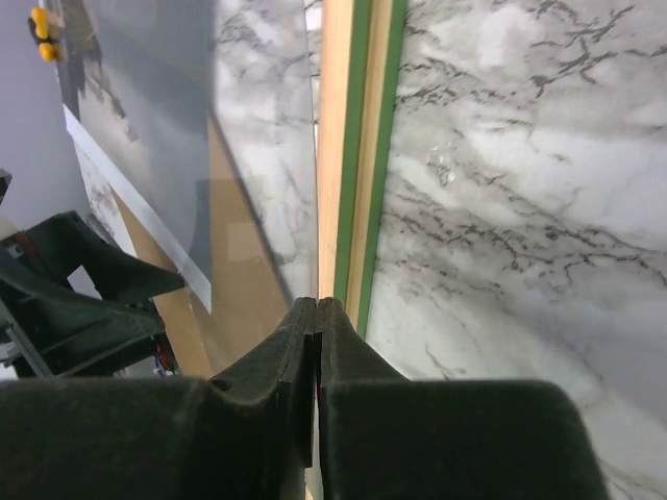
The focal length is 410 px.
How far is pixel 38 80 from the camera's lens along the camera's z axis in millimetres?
571

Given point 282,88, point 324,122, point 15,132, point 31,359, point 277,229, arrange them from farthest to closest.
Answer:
1. point 15,132
2. point 31,359
3. point 277,229
4. point 282,88
5. point 324,122

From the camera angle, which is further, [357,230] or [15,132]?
[15,132]

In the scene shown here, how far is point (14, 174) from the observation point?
23.83 inches

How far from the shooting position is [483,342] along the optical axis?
155 mm

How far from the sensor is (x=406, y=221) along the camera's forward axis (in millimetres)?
164

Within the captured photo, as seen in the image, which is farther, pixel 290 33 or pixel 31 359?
pixel 31 359

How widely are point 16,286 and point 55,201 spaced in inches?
18.49

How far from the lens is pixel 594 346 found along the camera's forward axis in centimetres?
12.4

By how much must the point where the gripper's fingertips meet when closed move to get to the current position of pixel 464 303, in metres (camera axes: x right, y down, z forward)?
(0.055, 0.000, 0.007)

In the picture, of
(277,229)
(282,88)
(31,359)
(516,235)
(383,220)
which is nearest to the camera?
(516,235)

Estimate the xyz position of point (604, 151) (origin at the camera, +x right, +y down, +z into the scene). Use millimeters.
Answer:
(71, -26, 106)

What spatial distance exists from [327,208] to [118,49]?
0.29 m

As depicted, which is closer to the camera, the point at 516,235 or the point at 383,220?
the point at 516,235

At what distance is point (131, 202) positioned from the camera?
0.44 m

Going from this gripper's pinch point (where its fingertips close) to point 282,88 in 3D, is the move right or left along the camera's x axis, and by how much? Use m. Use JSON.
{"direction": "left", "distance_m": 0.020}

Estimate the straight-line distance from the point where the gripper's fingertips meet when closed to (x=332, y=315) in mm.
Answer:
30

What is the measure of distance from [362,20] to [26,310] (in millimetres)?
293

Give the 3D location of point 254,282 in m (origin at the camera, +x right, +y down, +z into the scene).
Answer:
(-0.054, 0.020, 0.274)

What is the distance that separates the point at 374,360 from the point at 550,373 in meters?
0.08

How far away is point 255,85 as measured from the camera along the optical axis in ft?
0.69

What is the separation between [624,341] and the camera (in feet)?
0.38

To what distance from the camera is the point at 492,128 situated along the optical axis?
126 millimetres

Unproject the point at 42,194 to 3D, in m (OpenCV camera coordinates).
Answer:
(-0.466, -0.092, 0.641)

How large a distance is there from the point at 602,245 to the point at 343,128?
91 millimetres

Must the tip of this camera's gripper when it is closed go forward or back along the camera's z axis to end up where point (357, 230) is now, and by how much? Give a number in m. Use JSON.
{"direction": "forward", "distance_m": 0.025}

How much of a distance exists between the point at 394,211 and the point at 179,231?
249 millimetres
